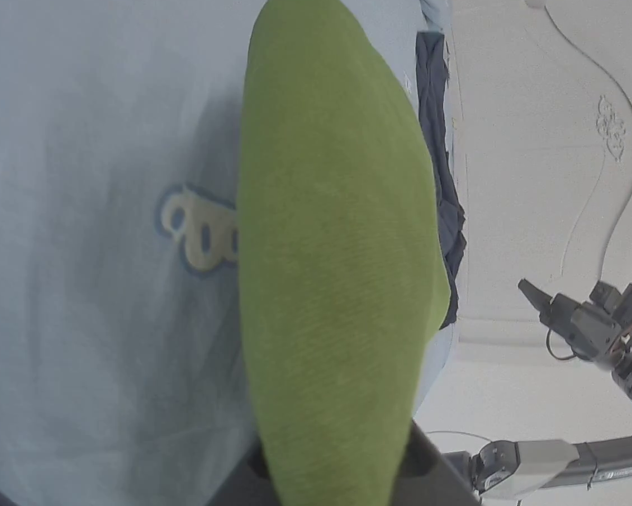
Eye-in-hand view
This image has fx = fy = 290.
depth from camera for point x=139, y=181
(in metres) 0.098 m
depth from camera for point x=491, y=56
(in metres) 0.805 m
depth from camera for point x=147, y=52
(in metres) 0.089 m
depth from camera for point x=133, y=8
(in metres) 0.079 m
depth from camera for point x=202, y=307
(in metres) 0.125 m
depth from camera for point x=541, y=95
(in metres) 0.711 m
